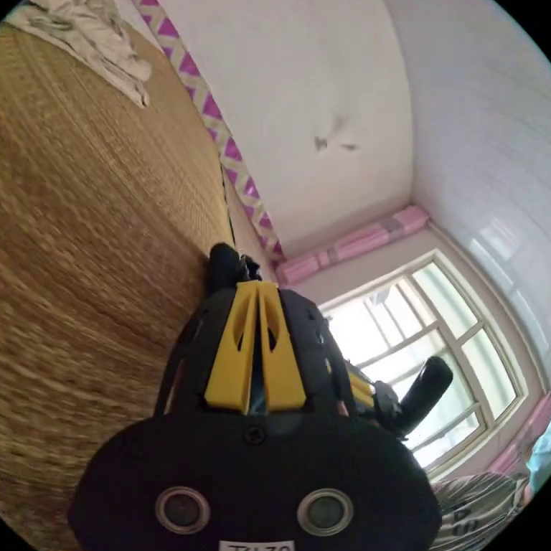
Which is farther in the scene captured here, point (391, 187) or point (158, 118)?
point (391, 187)

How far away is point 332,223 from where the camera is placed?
3.68m

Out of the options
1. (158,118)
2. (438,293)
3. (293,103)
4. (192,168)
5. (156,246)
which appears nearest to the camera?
(156,246)

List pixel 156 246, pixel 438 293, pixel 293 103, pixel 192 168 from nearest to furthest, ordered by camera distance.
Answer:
pixel 156 246 < pixel 192 168 < pixel 293 103 < pixel 438 293

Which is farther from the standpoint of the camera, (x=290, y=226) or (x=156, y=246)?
(x=290, y=226)

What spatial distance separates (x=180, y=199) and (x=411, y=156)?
4.28 metres

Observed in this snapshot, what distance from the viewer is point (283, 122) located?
2.23m

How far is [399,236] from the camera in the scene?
3531mm

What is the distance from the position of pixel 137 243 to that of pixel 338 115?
3.21 metres

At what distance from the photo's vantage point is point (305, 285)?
11.873ft

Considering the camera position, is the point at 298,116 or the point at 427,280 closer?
the point at 298,116

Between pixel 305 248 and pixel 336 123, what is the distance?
2309 millimetres

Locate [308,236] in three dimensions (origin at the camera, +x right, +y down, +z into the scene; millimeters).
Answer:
(634, -735, 3757)

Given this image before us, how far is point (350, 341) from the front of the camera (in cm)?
305.7

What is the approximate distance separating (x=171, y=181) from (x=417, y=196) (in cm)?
466.2

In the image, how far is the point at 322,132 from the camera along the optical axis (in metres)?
2.43

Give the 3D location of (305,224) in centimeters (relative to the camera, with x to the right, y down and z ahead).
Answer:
(54.1, -90.6, 356.1)

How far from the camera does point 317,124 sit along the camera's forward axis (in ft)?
7.64

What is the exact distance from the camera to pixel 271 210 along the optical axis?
125.61 inches

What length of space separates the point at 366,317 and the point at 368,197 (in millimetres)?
2170

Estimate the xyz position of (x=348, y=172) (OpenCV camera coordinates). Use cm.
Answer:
(121.7, -168.7, 298.4)

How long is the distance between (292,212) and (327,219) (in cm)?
71.8

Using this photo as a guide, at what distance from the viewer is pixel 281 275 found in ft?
12.32
